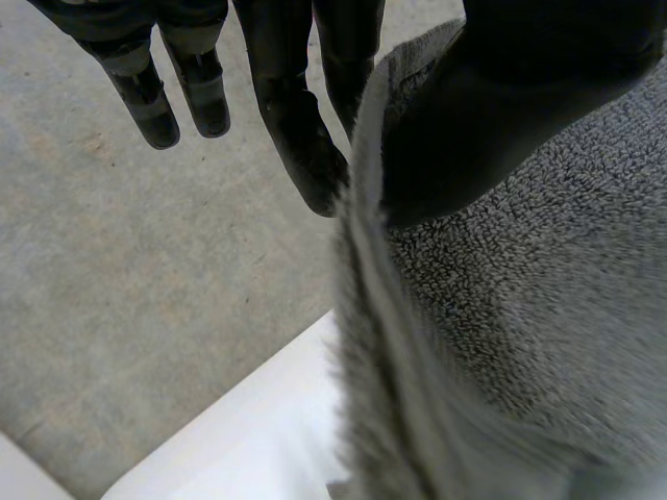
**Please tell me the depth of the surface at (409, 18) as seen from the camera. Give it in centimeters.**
I'd estimate 71.9cm.

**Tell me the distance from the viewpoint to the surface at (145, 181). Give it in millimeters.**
Somewhere near 587mm.

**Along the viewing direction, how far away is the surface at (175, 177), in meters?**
I'd estimate 0.601m.

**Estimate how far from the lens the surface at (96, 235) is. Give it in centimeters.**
Around 57.0cm.

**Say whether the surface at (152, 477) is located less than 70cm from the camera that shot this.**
yes

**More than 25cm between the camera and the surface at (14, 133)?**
yes

